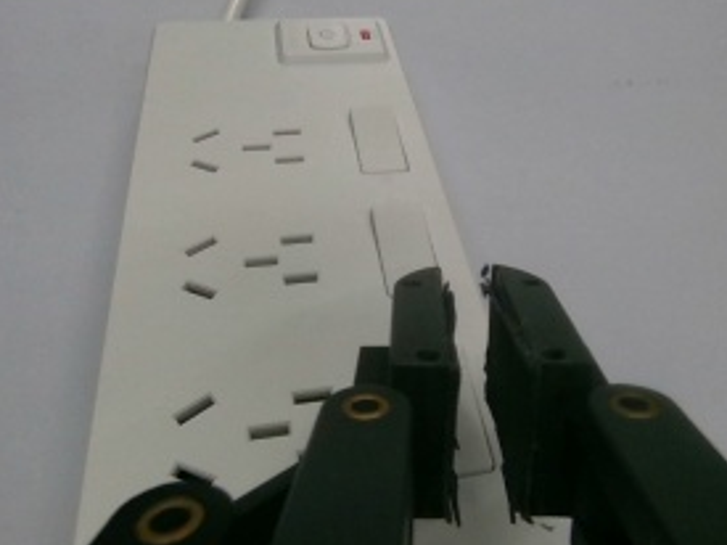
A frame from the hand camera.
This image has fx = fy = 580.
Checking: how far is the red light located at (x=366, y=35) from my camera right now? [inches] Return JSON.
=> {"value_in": 8.3}
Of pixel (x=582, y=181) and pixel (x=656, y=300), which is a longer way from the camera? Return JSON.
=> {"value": "pixel (x=582, y=181)"}
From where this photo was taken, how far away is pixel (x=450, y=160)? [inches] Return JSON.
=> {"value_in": 8.2}
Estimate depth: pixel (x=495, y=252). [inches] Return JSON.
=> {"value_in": 7.1}
